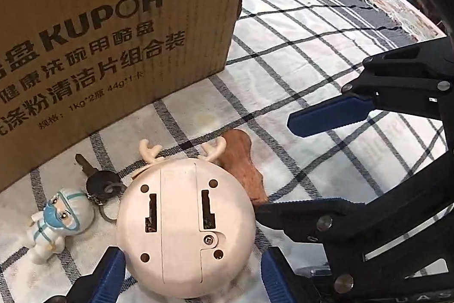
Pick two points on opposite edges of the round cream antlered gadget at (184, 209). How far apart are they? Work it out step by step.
Real size ≈ 6.8 cm
Opposite edges: (183, 157), (188, 298)
Size in pixels = √((188 − 183)² + (298 − 157)²) = 141 px
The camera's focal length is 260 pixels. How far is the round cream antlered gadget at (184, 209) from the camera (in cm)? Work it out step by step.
Depth = focal length × real size ÷ size in pixels = 260 × 6.8 ÷ 141 = 12.5 cm
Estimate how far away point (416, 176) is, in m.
0.07
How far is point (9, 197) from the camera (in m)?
0.15
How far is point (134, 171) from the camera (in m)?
0.17
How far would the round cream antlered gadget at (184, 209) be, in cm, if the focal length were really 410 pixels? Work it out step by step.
Depth = focal length × real size ÷ size in pixels = 410 × 6.8 ÷ 141 = 19.8 cm
